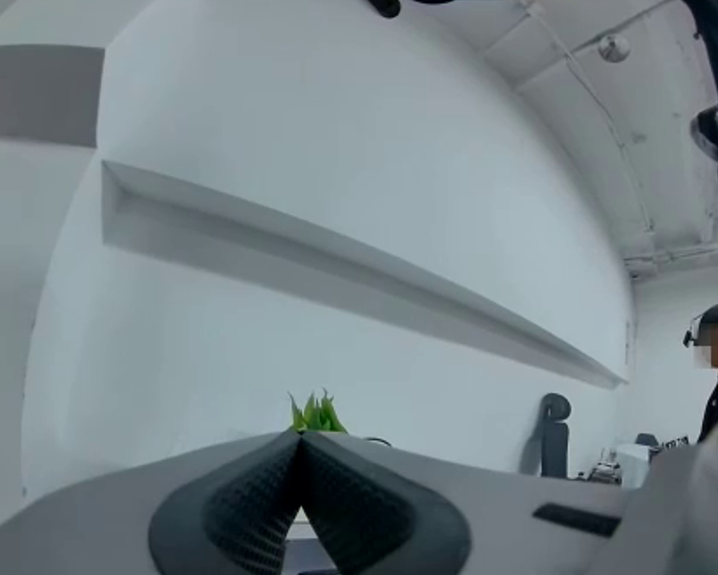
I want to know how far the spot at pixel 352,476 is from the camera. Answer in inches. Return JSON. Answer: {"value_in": 2.9}
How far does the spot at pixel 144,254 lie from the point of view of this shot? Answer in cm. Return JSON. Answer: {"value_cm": 51.5}
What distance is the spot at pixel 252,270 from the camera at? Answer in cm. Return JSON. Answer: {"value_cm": 66.0}
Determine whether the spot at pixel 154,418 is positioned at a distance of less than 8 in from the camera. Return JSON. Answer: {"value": false}
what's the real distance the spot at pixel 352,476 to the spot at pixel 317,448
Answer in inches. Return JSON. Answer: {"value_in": 0.8}
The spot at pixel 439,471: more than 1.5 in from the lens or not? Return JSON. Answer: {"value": true}
